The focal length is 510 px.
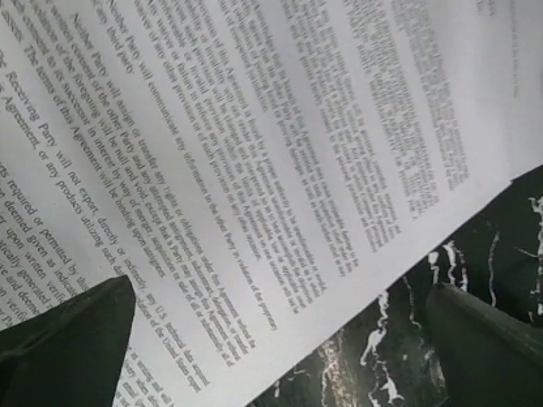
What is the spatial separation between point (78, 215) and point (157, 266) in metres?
0.04

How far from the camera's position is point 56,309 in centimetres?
11.4

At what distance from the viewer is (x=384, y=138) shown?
245mm

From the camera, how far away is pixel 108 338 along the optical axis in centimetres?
12.7

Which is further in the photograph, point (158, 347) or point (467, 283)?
point (467, 283)

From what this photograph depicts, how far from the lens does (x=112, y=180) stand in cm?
18.1

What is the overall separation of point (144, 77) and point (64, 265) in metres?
0.07

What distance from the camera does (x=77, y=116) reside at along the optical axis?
0.564 feet

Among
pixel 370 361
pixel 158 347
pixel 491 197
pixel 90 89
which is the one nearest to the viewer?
pixel 90 89

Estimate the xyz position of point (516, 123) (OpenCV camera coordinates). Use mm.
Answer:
(145, -48, 297)

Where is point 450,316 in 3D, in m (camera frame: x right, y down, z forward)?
(0.047, 0.029, 0.129)

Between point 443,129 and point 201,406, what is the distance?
181 mm

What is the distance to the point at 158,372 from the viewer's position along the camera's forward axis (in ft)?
0.67

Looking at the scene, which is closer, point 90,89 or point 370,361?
point 90,89

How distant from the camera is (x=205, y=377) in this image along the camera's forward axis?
0.707ft

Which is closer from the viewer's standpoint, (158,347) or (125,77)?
(125,77)

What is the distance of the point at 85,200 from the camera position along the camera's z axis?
17.8 centimetres

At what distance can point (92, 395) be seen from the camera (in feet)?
0.38

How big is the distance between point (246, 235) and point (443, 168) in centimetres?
12.1

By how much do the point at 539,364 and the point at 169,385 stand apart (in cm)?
15.9

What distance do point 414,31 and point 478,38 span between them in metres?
0.05

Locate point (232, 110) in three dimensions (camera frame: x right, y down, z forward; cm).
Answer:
(-1.5, -3.6, 20.1)

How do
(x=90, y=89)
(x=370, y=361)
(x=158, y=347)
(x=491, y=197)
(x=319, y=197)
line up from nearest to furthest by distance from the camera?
(x=90, y=89), (x=158, y=347), (x=319, y=197), (x=370, y=361), (x=491, y=197)
